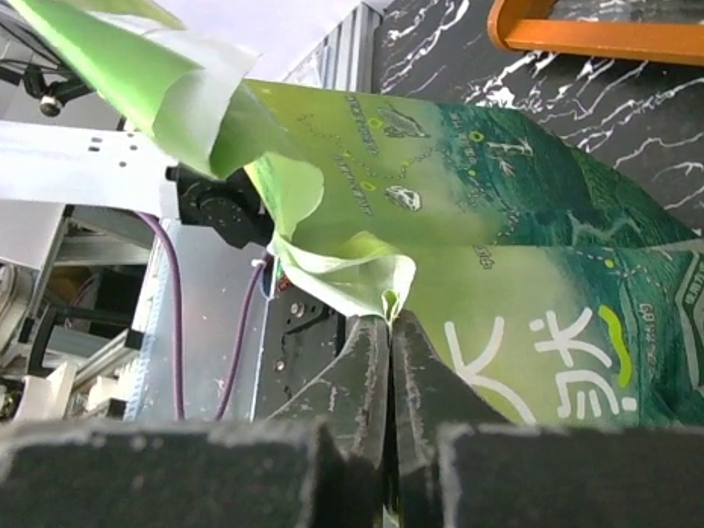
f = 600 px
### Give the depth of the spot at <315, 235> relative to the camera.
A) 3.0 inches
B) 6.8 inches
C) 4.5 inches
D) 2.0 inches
B

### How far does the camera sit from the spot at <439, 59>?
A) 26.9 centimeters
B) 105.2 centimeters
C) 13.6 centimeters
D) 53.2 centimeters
D

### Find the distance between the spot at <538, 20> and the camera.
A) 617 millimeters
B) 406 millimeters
B

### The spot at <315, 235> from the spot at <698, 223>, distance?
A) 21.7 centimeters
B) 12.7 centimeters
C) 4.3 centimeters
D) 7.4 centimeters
A

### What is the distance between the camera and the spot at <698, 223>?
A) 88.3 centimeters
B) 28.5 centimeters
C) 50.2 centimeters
B

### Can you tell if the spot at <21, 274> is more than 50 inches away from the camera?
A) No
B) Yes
B

